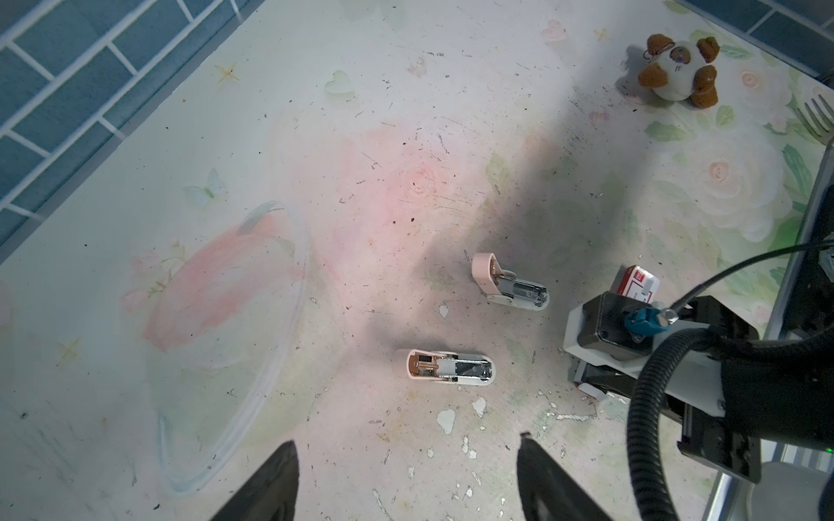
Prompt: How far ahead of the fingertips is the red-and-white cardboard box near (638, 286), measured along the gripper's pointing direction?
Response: Around 21.0 centimetres.

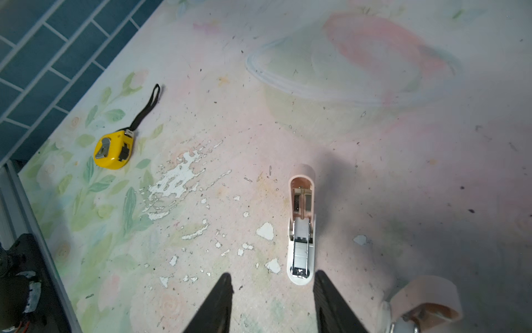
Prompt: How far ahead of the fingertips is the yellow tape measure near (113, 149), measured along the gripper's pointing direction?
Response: Around 21.8 centimetres.

